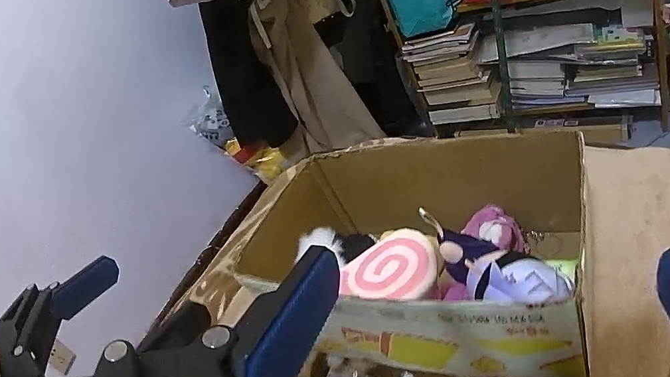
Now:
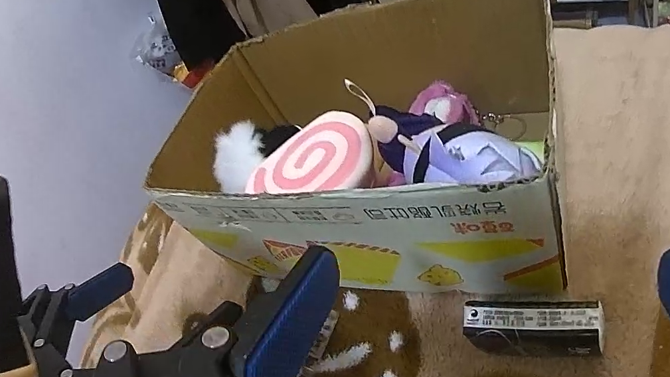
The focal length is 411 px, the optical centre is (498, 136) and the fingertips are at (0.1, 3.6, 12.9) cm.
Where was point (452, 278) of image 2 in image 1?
[496, 367]
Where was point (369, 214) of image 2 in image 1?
[441, 318]
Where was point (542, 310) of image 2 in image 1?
out of view
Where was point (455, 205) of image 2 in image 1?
[508, 316]
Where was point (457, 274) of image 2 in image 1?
[501, 364]
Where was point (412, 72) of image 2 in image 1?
[466, 193]
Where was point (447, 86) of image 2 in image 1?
[498, 209]
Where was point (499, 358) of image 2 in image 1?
out of view
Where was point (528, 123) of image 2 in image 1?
[563, 241]
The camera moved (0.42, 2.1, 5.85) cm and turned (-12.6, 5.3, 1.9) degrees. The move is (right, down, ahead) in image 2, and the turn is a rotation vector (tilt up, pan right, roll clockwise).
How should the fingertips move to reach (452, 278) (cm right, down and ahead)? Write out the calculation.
In image 1: (496, 367)
Lens distortion: too large to triangulate
Depth ≈ 20.3 cm
Right of the camera ≈ -2.4 cm
Down from the camera ≈ 7.3 cm
From the fingertips = (right, down, depth) - fingertips = (-2.4, 7.3, 20.3) - (0.1, 3.6, 12.9) = (-2.5, 3.7, 7.4) cm
Is that point where the fingertips would close? no
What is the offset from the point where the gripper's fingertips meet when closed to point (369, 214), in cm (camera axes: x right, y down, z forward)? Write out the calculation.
In image 1: (441, 318)
Lens distortion: significant, but it mostly cancels in the depth
Corrected for the turn = (441, 318) rotated by (12.6, -5.3, -1.9) degrees = (411, 222)
Shift in x = 411 - 369 = 42 px
Pixels from centre = 411 - 498 = -87 px
Depth = (focal length · move right - pixels from centre · move ahead) / shift = (411 · 0.42 - (-87) · 5.85) / 42 = (172.62 - (-508.95)) / 42 = 681.57 / 42 = 16.2 cm
Right of the camera ≈ -5.4 cm
Down from the camera ≈ 3.2 cm
From the fingertips = (right, down, depth) - fingertips = (-5.4, 3.2, 16.2) - (0.1, 3.6, 12.9) = (-5.5, -0.4, 3.3) cm
Is that point where the fingertips would close? no
